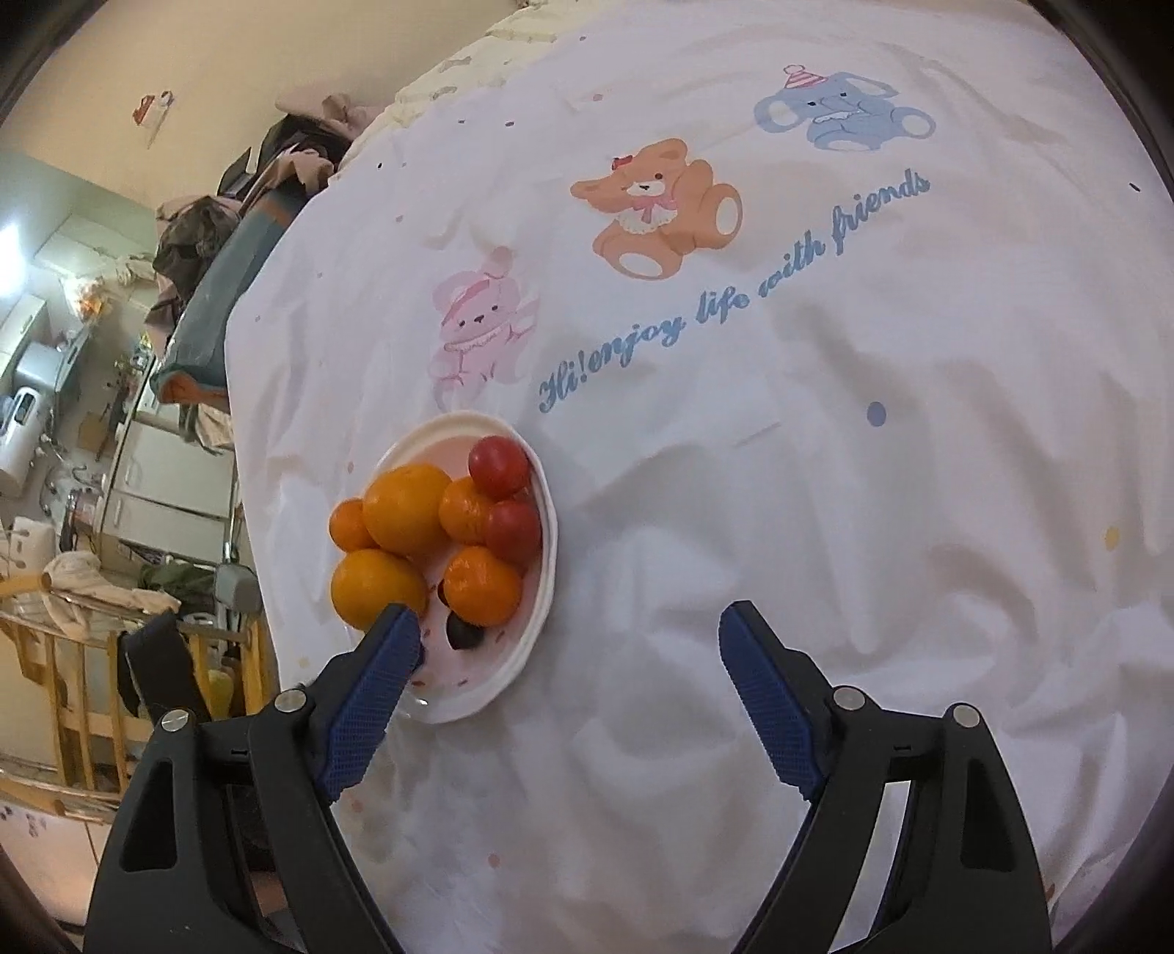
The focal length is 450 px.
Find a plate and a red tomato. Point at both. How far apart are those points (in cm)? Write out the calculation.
Plate: at (454, 684), depth ≈ 24.8 cm
Red tomato: at (499, 465), depth ≈ 23.3 cm
Difference in the image plane ≈ 13.3 cm
Depth difference = 24.8 - 23.3 = 1.5 cm
Distance = sqrt(difference in the image plane^2 + depth difference^2) = sqrt(13.3^2 + 1.5^2) = 13.4 cm
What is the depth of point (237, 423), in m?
0.440
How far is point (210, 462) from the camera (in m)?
2.078
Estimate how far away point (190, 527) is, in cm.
182.6
